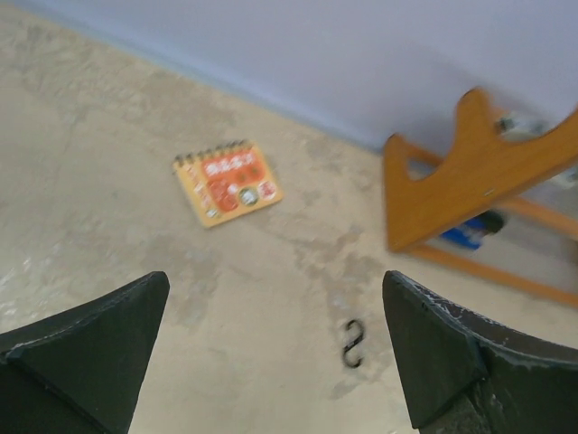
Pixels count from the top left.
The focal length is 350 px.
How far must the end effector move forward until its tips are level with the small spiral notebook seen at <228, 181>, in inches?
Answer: 8.4
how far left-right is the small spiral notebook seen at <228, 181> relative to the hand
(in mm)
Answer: 63 left
